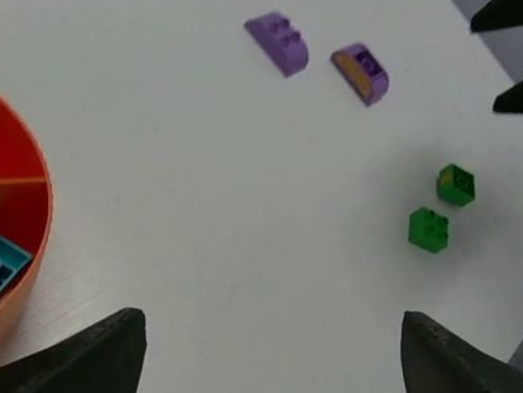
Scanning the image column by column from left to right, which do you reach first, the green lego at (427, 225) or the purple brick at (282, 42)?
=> the purple brick
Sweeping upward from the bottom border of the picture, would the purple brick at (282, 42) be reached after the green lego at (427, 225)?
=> yes
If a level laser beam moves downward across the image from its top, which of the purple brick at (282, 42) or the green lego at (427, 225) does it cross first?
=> the purple brick
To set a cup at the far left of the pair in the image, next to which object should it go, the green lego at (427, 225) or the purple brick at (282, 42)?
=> the purple brick
